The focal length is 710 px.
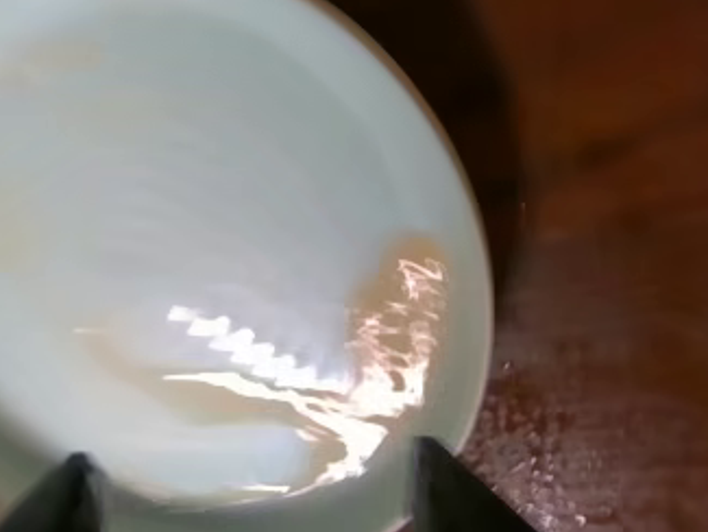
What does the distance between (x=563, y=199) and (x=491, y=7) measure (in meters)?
0.050

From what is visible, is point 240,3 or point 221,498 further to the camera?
point 221,498

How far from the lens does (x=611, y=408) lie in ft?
0.659

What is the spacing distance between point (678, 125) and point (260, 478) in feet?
0.491

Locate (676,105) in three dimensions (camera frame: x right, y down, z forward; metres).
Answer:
(0.071, -0.036, 0.172)

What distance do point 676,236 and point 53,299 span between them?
0.579ft

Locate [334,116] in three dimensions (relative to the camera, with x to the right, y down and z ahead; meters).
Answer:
(-0.005, -0.037, 0.174)

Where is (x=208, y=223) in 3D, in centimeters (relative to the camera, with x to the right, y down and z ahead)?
(-4.1, -1.2, 19.5)

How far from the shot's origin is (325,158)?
180mm

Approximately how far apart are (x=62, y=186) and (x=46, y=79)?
3.2 cm

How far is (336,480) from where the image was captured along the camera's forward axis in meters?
0.213

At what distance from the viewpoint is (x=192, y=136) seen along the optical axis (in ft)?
0.606

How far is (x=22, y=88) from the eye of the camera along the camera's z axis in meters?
0.187

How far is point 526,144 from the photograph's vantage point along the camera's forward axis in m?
0.181

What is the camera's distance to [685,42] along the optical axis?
0.167 meters

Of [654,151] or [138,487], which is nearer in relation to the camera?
[654,151]

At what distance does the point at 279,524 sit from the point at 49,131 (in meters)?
0.137

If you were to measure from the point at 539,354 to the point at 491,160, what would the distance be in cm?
5.4

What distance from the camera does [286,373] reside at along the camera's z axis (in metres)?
0.208

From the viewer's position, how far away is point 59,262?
21.0cm
